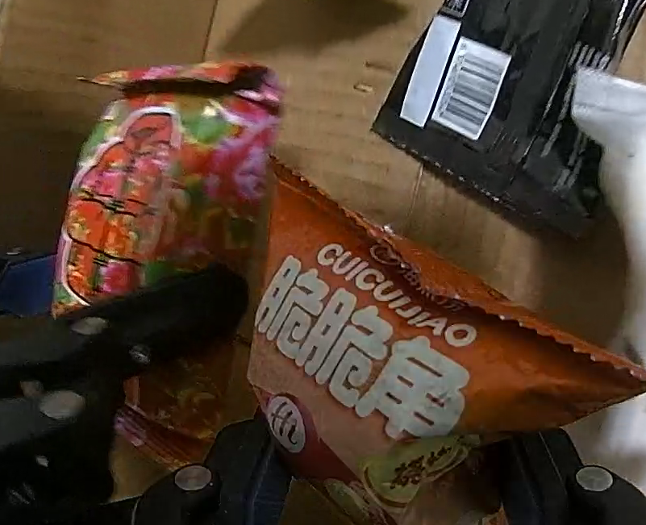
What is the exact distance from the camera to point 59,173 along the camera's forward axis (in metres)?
0.173

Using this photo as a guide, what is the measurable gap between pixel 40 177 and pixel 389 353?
15.5 centimetres

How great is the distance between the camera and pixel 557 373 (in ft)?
0.226

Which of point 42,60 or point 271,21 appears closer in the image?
point 42,60

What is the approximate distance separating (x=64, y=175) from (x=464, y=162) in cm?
15.1

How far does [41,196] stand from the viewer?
169 millimetres

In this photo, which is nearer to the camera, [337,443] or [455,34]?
[337,443]

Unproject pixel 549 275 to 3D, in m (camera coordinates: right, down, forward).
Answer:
(0.076, 0.005, 0.155)

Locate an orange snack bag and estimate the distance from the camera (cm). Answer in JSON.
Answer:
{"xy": [386, 377], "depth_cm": 7.9}

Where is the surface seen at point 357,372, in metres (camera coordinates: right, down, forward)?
(0.006, 0.019, 0.082)

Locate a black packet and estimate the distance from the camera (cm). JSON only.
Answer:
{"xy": [523, 53], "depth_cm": 14.5}

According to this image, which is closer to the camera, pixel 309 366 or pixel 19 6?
pixel 309 366

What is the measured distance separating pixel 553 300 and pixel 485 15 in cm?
10.2

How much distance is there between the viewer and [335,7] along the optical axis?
186mm

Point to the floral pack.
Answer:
(170, 190)

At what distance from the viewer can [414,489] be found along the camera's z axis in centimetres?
7.9

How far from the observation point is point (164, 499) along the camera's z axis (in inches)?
2.90

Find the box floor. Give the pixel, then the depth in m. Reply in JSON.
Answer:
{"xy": [314, 62], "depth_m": 0.193}

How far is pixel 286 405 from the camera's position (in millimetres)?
88

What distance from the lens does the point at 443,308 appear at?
0.079 m

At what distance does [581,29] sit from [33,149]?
0.648 ft
